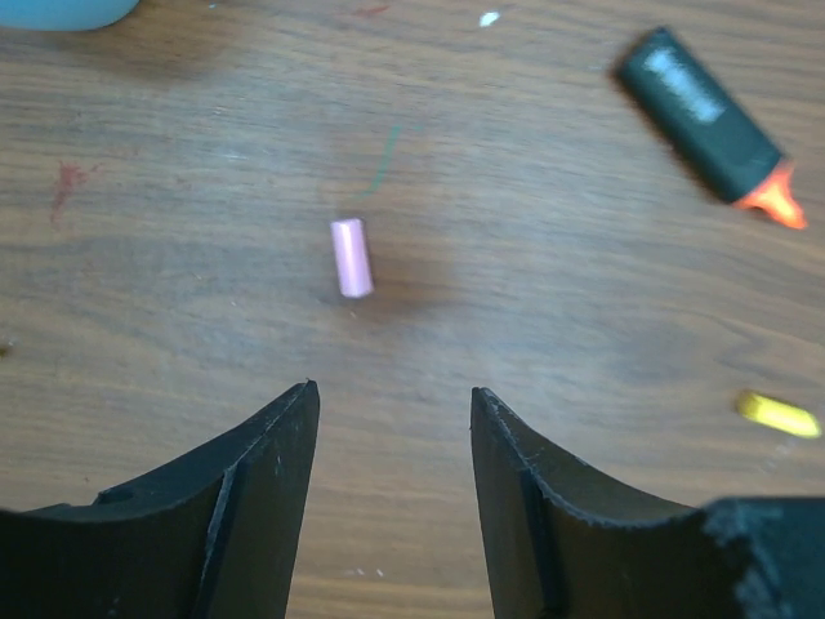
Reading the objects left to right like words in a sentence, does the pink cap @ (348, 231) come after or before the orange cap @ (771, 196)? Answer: before
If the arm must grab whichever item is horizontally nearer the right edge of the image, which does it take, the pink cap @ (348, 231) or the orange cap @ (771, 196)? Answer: the orange cap
